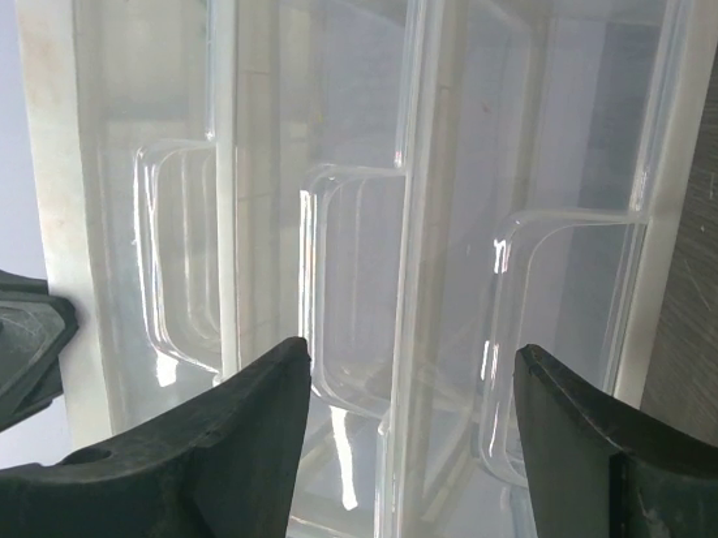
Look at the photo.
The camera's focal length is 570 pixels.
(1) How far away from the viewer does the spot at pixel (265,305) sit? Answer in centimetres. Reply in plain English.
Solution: The depth of the spot at pixel (265,305) is 20.4 centimeters.
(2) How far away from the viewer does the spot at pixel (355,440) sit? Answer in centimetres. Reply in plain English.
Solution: The depth of the spot at pixel (355,440) is 21.5 centimeters.
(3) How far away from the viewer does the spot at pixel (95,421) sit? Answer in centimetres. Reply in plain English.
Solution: The depth of the spot at pixel (95,421) is 24.9 centimeters.
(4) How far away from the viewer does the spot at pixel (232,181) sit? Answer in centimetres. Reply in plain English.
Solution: The depth of the spot at pixel (232,181) is 18.9 centimeters.
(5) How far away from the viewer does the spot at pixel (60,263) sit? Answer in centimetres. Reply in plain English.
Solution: The depth of the spot at pixel (60,263) is 23.4 centimeters.
